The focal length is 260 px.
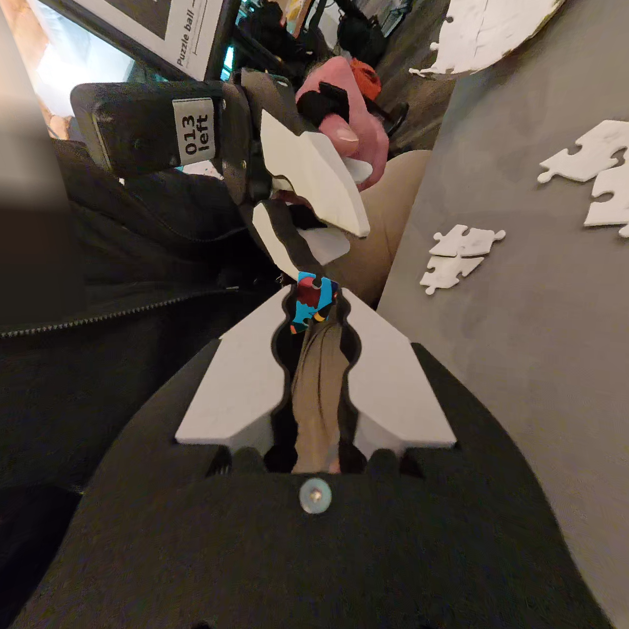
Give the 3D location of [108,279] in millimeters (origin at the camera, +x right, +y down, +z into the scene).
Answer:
(-212, -36, 271)

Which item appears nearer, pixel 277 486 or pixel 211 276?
pixel 277 486

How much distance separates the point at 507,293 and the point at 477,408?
10.0 centimetres

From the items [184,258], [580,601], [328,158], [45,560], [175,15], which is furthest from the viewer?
[175,15]

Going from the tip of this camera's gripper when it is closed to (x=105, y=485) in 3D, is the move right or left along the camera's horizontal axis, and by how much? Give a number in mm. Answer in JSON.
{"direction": "left", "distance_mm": 44}

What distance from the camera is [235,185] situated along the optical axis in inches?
7.80

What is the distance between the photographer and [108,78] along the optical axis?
10.676 feet

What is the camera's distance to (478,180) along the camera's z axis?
0.183 meters

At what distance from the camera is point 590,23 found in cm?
15.2

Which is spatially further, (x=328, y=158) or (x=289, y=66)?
(x=289, y=66)

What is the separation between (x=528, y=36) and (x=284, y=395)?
270 millimetres

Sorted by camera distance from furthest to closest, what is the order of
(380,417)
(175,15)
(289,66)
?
(289,66), (175,15), (380,417)

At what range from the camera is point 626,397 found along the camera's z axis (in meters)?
0.095

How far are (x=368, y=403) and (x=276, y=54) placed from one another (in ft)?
5.135

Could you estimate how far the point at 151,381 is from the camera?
25.8 cm

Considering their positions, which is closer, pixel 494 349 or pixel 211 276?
pixel 494 349

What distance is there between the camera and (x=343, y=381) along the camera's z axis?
0.079 metres

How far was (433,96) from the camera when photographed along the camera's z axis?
1511 millimetres

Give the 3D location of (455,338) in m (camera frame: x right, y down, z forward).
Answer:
(0.085, 0.015, 0.159)

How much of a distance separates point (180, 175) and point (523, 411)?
43.1cm

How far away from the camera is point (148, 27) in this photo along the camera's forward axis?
0.422m

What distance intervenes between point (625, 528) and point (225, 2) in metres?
0.701

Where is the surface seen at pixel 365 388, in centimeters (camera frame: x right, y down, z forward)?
(1.5, 2.1, 7.6)

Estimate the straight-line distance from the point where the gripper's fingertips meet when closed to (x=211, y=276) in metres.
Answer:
0.245

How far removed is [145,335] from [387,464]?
0.916 ft

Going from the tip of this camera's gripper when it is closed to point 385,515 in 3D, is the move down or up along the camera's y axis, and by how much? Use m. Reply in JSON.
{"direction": "down", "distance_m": 0.051}

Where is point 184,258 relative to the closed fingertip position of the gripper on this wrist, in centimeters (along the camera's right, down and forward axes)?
(-16.4, -5.5, 17.9)
